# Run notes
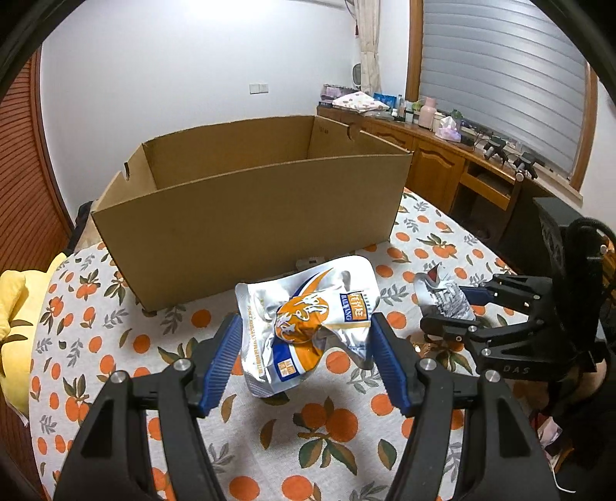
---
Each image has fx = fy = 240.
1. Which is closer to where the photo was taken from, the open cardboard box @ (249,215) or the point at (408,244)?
the open cardboard box @ (249,215)
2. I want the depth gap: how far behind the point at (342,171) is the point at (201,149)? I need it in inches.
5.1 in
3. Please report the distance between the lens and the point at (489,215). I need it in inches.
47.5 in
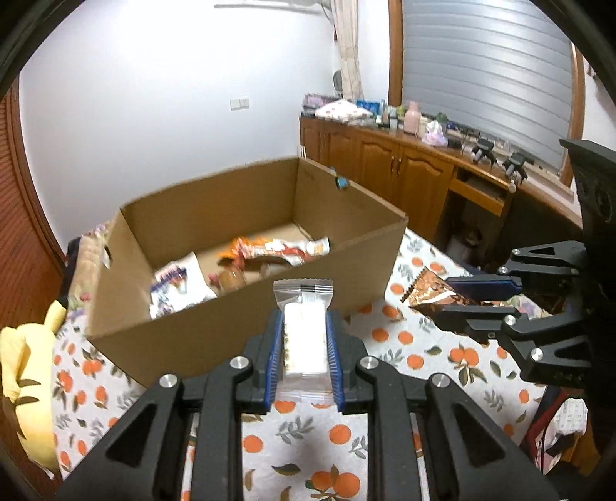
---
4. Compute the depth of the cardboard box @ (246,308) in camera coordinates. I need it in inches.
6.6 in
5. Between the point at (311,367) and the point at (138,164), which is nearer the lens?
the point at (311,367)
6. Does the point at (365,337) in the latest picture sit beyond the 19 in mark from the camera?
nope
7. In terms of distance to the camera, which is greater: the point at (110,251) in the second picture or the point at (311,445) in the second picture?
the point at (110,251) in the second picture
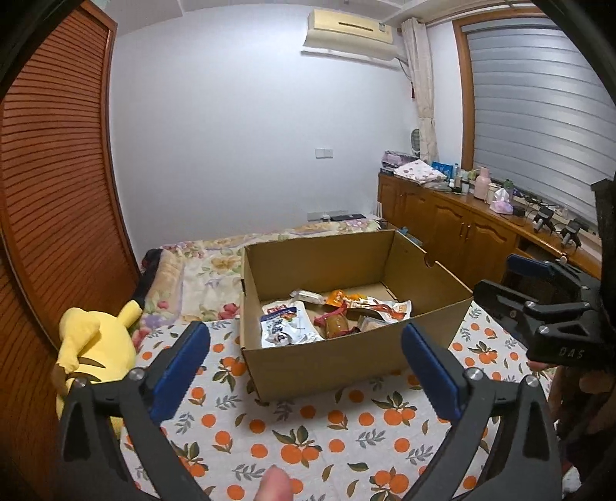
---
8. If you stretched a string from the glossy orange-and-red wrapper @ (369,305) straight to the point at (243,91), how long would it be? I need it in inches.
75.9 in
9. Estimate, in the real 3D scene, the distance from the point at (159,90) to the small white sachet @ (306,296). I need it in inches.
81.2 in
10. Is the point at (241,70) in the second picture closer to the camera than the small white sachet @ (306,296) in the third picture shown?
nope
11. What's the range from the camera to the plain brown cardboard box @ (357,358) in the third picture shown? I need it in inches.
9.8 in
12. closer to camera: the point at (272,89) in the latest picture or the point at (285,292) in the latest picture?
the point at (285,292) in the latest picture
